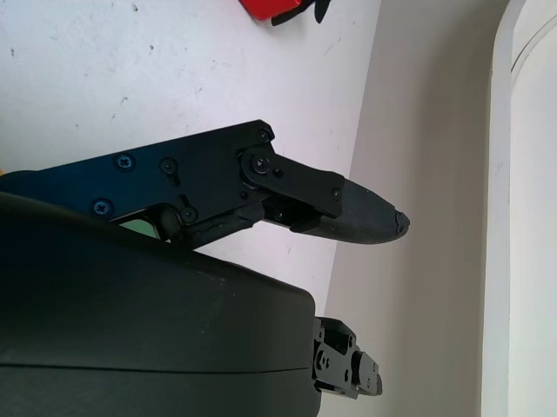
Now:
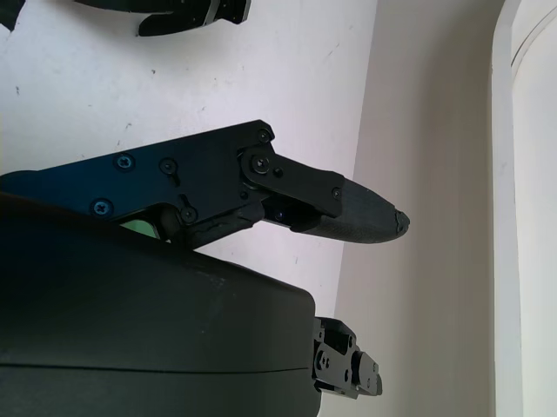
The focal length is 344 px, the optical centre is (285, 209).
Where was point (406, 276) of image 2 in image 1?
[399, 274]
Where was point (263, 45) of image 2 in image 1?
[264, 33]
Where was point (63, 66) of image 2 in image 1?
[59, 32]
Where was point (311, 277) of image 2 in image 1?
[303, 270]
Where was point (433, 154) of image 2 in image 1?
[431, 154]
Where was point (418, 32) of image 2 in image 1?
[420, 33]
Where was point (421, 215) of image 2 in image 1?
[416, 214]
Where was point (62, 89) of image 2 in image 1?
[57, 55]
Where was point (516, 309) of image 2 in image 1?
[506, 309]
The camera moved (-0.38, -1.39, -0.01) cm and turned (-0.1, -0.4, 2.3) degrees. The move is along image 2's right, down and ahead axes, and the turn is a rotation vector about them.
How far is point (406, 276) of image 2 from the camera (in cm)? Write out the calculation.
Match in image 1: (399, 274)
Lens distortion: small
Corrected for the turn = (399, 274) rotated by (0.1, 0.4, -2.3) degrees = (404, 269)
Shift in y = 269 - 276 = -7 px, too small to triangulate
Depth ≈ 66.7 cm
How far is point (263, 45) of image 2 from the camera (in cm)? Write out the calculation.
Match in image 1: (264, 33)
Lens distortion: small
Corrected for the turn = (264, 33) rotated by (0.1, 0.4, -2.3) degrees = (259, 33)
Shift in y = 33 - 45 = -12 px
Pixels from centre = 33 - 209 = -176 px
Depth = (focal length · move down - pixels from centre · move ahead) / shift = (344 · (-1.39) - (-176) · (-0.01)) / (-12) = (-478.16 - 1.76) / (-12) = -479.92 / (-12) = 40.0 cm
